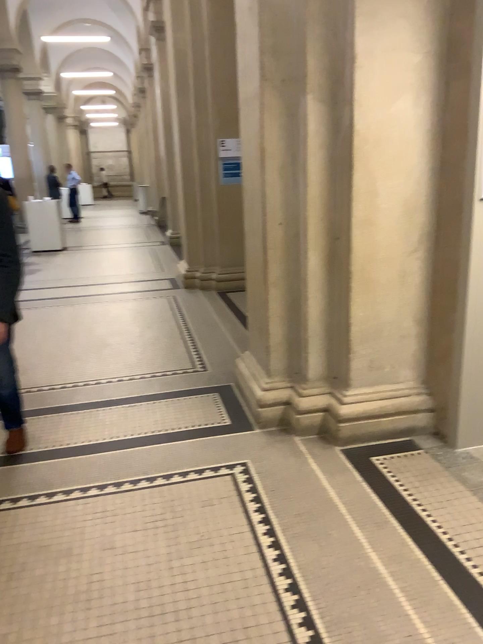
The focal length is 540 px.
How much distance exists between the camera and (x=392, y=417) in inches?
117

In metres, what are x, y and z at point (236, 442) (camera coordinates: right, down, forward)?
(-0.03, 0.69, 3.00)

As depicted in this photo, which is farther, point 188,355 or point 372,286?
point 188,355

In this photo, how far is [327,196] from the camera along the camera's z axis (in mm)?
2750

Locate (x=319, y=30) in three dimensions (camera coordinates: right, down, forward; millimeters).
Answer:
(370, -1394, 2580)

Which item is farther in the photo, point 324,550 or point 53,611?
point 324,550

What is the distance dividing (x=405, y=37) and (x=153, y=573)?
258 centimetres

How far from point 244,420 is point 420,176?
171 centimetres

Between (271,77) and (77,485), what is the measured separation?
89.3 inches

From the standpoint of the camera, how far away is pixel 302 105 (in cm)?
270

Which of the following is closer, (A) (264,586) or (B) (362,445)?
(A) (264,586)

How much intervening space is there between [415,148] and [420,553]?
1863 millimetres

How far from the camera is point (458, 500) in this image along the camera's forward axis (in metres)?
2.42

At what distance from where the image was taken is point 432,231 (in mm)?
2811

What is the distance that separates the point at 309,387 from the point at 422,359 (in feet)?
2.12

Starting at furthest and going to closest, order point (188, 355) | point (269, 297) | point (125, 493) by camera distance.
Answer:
point (188, 355), point (269, 297), point (125, 493)

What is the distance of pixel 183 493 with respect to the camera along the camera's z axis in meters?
2.56

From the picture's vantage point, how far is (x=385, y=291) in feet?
9.34

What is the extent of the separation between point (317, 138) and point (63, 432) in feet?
7.26

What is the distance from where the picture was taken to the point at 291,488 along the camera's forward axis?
8.41ft

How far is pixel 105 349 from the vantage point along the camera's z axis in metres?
4.59

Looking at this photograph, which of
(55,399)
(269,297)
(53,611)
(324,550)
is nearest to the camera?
(53,611)

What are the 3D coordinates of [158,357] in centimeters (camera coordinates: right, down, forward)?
(-69, 30, 438)
